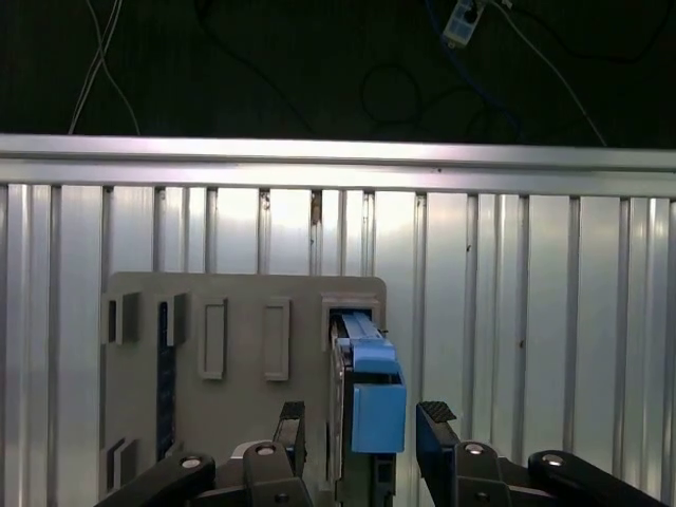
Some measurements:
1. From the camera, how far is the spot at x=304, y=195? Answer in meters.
About 0.320 m.
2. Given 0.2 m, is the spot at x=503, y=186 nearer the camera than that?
Nope.
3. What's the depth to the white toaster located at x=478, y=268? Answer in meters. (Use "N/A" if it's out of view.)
N/A
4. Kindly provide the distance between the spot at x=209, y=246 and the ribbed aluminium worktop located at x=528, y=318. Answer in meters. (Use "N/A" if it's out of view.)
About 0.251 m.
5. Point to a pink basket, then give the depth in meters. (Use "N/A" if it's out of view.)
N/A
